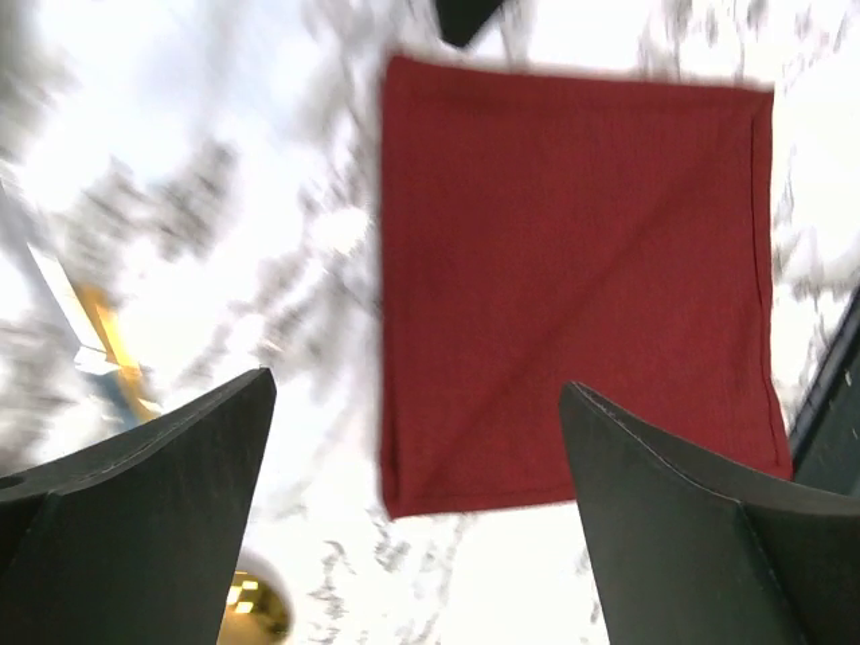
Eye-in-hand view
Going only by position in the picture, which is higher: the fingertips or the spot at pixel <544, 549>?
The fingertips are higher in the picture.
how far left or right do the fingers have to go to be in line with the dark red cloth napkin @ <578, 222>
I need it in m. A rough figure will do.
0.09 m right.
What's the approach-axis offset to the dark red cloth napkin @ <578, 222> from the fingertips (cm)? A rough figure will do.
16 cm from the fingertips.
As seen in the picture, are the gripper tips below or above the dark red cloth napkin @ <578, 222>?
In the picture, the gripper tips are below the dark red cloth napkin @ <578, 222>.
